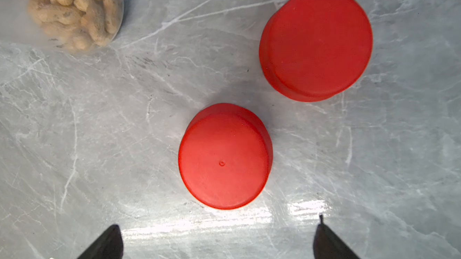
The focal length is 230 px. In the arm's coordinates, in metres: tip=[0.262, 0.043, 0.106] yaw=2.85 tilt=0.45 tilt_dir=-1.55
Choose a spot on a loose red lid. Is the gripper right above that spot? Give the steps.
Loose red lid: at (225, 156)
Where the gripper would land: (234, 178)
Gap right in the picture ≈ -0.006 m
Gap up in the picture ≈ 0.014 m
Picture right, in the arm's axes = (cos(yaw), sin(yaw)) = (cos(2.85), sin(2.85)) = (-0.958, 0.287)
Picture up, in the arm's axes = (-sin(yaw), cos(yaw)) = (-0.287, -0.958)
Move = gap right × picture right + gap up × picture up = -0.006 × (-0.958, 0.287) + 0.014 × (-0.287, -0.958) = (0.002, -0.015) m
New position = tip + move = (0.262, 0.043) + (0.002, -0.015) = (0.264, 0.028) m
Distance to move = √(0.002² + (-0.015)²) = 0.015 m
Lined up (within 0.02 m)? 0.015 < 0.02, so yes
